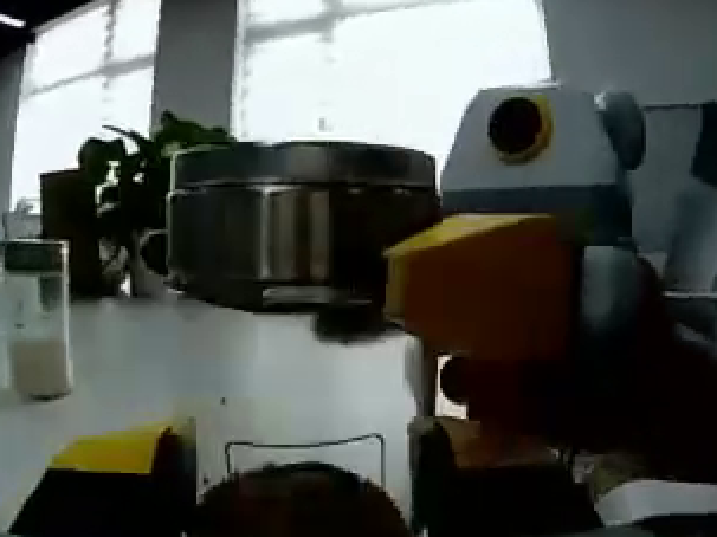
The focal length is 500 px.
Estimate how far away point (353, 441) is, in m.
0.083
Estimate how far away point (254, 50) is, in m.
2.804
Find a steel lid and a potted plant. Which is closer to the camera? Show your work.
Steel lid: pixel (294, 162), depth ≈ 8.2 cm
Potted plant: pixel (126, 162), depth ≈ 92.6 cm
Depths: 8.2 < 92.6
Closer: steel lid
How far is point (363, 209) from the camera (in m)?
0.083
